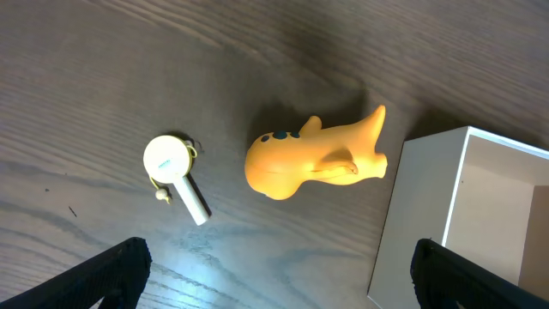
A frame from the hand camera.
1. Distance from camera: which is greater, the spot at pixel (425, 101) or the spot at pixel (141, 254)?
the spot at pixel (425, 101)
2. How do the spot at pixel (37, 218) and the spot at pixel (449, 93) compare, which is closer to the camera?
the spot at pixel (37, 218)
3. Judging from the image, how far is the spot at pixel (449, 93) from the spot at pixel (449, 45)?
6.5 cm
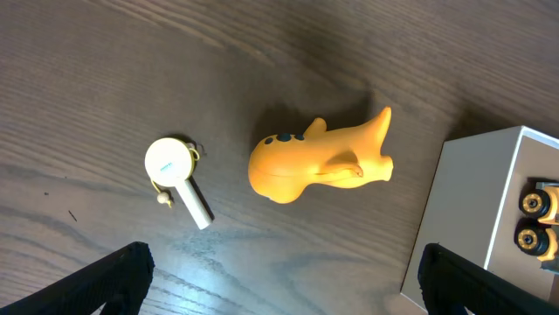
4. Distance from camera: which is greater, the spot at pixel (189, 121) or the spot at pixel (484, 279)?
the spot at pixel (189, 121)
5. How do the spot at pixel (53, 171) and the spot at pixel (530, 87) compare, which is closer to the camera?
the spot at pixel (53, 171)
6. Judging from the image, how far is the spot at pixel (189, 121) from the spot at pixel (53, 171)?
14.6 cm
